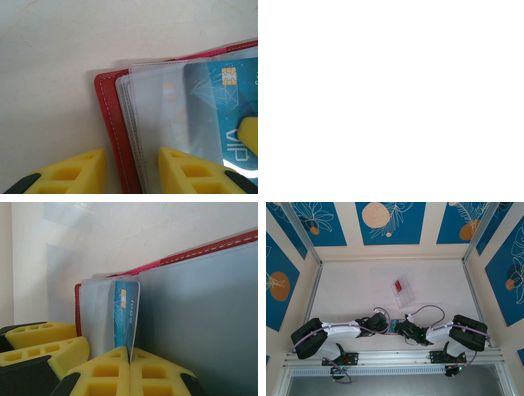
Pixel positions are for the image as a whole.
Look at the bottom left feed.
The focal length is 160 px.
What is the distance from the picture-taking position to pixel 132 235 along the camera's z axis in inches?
4.49

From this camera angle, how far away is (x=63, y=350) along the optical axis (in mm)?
110

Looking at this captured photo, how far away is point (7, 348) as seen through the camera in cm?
13.5

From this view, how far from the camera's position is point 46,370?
98 mm

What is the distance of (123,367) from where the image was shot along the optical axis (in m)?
0.068

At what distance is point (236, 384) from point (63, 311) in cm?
19.2

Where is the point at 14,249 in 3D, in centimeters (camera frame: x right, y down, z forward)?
(-36.8, -15.9, 50.8)

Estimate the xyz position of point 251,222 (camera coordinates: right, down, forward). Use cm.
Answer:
(5.0, -3.1, 6.4)

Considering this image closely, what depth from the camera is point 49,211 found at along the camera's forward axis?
249 mm

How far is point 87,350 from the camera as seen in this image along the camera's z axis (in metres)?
0.131

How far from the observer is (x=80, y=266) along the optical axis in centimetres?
17.2

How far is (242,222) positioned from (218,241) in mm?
11

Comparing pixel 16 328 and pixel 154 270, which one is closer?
pixel 154 270

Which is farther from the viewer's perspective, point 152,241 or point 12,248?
point 12,248

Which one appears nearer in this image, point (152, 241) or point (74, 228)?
point (152, 241)

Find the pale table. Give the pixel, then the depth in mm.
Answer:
(100, 234), 143 mm

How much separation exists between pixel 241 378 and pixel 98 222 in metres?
0.151

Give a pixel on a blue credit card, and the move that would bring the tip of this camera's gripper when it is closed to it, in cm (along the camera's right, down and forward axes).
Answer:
[125,319], offset (-0.3, -2.2, 0.0)

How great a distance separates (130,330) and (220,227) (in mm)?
66
